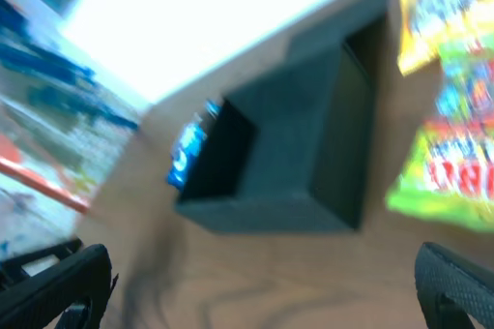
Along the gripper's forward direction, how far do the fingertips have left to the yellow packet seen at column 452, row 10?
Still 0.275 m.
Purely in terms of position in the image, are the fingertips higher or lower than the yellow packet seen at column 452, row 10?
The fingertips are lower in the image.
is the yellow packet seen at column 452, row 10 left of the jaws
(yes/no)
No.
